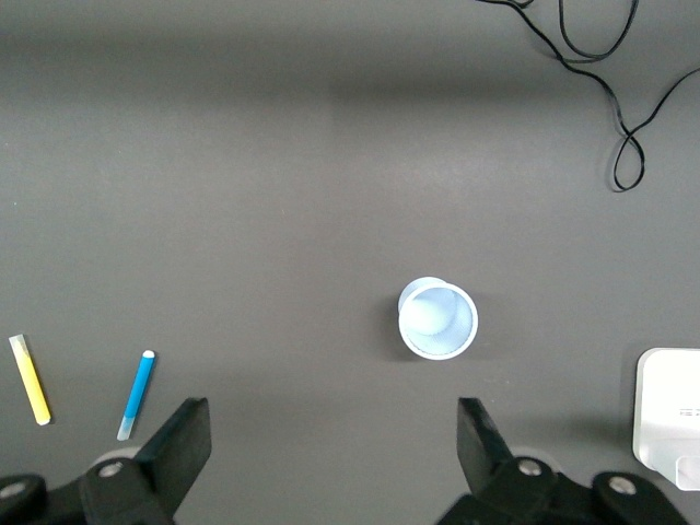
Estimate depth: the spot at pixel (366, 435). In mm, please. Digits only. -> 595
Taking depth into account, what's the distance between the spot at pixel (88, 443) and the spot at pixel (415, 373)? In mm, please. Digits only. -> 481
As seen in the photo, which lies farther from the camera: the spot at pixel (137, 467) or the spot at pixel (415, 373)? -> spot at pixel (415, 373)
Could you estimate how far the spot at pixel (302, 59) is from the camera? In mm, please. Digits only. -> 569
